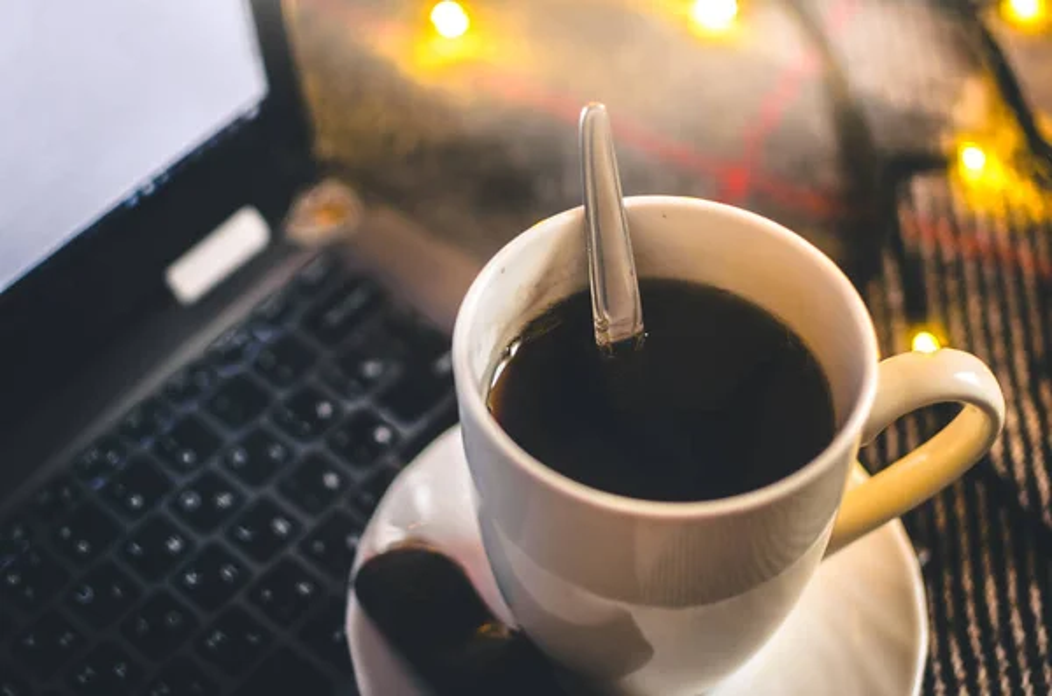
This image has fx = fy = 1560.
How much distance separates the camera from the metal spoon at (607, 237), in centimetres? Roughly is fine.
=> 32 cm
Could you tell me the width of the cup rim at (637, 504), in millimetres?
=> 78 mm
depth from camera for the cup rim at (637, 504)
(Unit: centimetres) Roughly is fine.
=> 28 cm
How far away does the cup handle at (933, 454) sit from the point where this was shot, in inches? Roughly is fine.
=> 13 in
